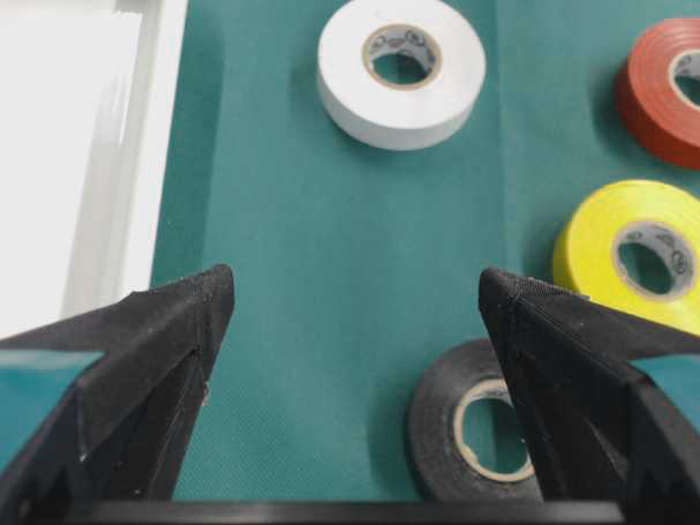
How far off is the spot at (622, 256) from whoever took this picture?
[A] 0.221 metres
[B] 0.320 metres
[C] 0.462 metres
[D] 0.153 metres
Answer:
[B]
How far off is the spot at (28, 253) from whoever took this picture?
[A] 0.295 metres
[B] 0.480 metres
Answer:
[A]
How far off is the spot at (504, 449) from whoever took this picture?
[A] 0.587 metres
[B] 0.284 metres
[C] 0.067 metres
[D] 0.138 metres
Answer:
[B]
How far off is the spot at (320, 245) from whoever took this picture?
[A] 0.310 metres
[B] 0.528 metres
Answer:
[A]
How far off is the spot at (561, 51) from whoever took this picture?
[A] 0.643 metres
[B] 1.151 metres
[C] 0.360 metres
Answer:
[C]
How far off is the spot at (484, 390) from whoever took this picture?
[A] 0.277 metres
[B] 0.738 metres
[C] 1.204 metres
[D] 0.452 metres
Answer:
[A]
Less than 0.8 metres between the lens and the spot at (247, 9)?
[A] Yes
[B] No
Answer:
[A]
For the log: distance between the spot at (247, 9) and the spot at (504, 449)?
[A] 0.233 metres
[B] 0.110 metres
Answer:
[A]
